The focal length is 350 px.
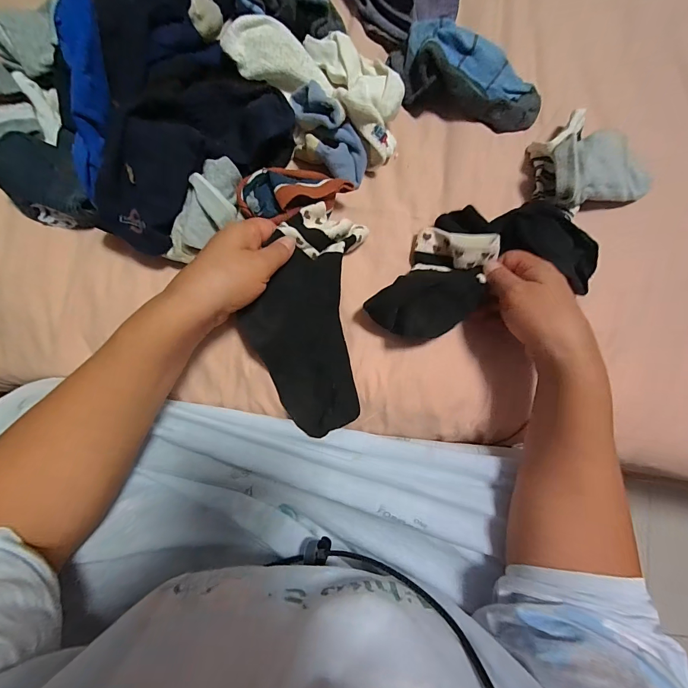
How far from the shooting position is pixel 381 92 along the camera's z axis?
1.073 feet

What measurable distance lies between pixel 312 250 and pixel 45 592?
32.0 centimetres

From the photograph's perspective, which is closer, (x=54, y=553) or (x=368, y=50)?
(x=54, y=553)

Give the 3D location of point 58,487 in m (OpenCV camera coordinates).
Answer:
(-0.200, 0.100, 0.242)

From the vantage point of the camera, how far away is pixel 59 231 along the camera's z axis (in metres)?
0.332

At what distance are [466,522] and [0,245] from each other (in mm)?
516

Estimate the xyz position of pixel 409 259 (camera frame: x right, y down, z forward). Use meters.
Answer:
(0.067, -0.087, 0.358)

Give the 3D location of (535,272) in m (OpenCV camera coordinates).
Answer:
(0.159, -0.059, 0.289)

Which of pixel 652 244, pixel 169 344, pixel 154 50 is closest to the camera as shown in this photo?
pixel 169 344

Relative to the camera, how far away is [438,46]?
0.325 m

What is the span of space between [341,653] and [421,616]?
0.067m

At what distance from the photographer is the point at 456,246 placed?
0.320 meters

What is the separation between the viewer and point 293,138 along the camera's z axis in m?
0.348

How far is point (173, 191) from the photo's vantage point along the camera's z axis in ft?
1.002

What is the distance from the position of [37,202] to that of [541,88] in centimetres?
52.2

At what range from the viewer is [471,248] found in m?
0.316

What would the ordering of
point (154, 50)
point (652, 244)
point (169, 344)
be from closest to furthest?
point (169, 344)
point (154, 50)
point (652, 244)

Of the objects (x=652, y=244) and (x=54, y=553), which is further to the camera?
(x=652, y=244)

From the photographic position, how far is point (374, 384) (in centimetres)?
34.8

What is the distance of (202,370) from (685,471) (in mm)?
526

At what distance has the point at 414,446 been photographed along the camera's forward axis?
1.156ft

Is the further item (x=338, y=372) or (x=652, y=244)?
(x=652, y=244)

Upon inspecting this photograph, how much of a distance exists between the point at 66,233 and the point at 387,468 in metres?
0.388
